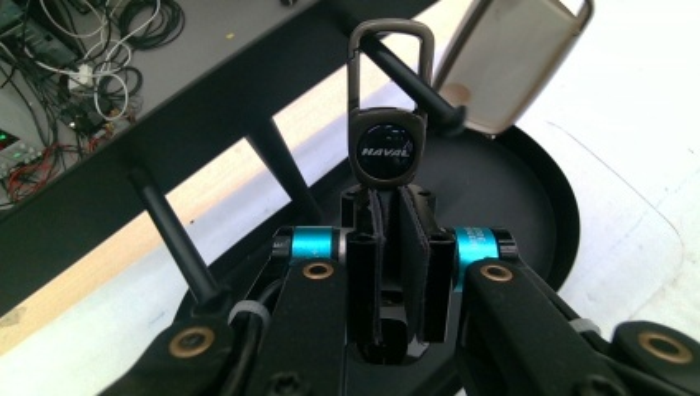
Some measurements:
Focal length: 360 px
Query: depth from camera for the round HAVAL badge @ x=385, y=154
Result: 87 mm.
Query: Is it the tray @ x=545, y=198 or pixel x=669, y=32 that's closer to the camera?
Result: The tray @ x=545, y=198.
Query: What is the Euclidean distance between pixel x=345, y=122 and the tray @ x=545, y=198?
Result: 163 mm.
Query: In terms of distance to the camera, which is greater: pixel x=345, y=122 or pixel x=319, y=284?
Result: Pixel x=345, y=122.
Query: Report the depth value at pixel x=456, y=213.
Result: 262 mm.
